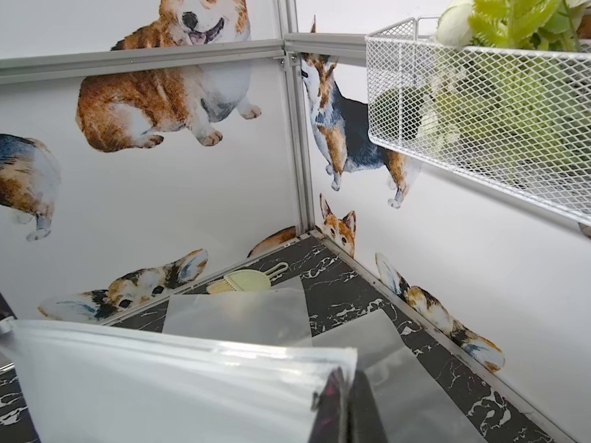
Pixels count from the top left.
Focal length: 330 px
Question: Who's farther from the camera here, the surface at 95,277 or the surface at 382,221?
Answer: the surface at 95,277

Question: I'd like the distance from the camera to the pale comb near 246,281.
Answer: 70.5 cm

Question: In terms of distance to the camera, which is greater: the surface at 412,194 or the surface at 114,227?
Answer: the surface at 114,227

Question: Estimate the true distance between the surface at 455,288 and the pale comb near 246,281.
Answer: 40.7 cm

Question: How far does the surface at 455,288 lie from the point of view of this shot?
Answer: 49.3 cm

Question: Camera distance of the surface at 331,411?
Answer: 7.8 cm

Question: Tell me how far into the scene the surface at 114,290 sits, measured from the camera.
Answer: 74.6 cm

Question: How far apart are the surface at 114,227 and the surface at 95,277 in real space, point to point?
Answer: 10.2 cm

